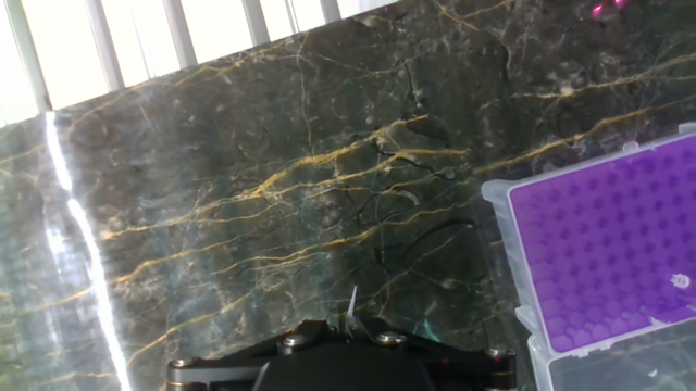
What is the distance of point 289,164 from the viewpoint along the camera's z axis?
25.6cm

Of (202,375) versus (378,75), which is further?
(378,75)

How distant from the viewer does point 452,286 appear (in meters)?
0.264

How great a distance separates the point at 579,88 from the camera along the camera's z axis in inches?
10.13

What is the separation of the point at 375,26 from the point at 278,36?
0.164ft

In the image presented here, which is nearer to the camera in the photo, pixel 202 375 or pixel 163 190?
pixel 202 375

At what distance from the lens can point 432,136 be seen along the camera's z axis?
25.7 centimetres

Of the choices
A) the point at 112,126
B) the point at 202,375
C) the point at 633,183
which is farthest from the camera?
the point at 112,126

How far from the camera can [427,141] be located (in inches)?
10.14

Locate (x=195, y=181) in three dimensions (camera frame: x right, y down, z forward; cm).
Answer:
(-8.1, -0.5, 25.6)

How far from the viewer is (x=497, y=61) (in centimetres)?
25.5

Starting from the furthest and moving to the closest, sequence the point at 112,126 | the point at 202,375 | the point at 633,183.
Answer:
the point at 112,126
the point at 633,183
the point at 202,375

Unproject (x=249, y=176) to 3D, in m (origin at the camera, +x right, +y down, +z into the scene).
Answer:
(-0.053, -0.008, 0.256)

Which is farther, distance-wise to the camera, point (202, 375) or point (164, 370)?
point (164, 370)

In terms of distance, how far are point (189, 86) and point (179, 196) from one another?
57mm

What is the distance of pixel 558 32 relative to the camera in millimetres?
255

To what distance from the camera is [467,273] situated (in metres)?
0.263

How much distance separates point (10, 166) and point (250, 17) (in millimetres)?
145

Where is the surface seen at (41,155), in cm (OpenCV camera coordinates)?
(-15.9, -1.8, 25.3)

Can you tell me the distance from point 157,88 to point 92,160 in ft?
0.163

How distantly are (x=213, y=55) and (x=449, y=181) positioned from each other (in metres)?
0.139

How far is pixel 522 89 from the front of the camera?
0.257 m

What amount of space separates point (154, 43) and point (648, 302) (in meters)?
0.267
